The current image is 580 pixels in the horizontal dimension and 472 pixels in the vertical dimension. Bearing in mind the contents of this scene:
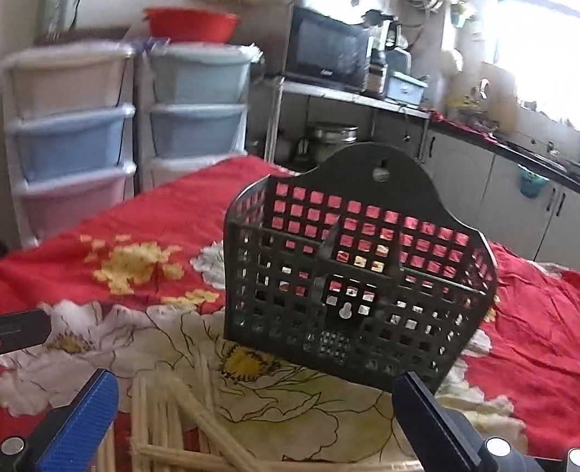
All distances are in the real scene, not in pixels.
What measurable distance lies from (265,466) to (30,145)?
32.79 inches

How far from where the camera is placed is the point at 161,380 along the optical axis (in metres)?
0.21

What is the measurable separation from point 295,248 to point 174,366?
0.12m

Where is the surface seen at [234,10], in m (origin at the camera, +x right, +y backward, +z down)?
(-0.188, -1.106, -0.896)

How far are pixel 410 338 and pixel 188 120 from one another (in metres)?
0.84

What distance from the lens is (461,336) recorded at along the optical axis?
189 mm

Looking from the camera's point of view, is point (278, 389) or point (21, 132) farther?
point (21, 132)

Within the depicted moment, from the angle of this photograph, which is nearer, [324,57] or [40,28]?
[40,28]

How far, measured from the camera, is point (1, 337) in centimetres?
9.9

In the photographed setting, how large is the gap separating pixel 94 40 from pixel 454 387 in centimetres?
96.1

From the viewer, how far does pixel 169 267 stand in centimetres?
32.7

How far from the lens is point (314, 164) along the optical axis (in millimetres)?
1394

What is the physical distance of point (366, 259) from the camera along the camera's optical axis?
0.876ft

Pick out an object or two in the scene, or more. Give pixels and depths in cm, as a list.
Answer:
- red flowered tablecloth [159,206]: 46.5 cm
- dark perforated utensil basket [355,279]: 20.0 cm
- microwave [329,48]: 105.3 cm

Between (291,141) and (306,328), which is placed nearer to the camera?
(306,328)

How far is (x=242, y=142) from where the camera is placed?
3.531 ft

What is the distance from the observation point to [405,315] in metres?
0.20

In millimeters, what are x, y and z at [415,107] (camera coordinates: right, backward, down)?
(696, -1692, -723)
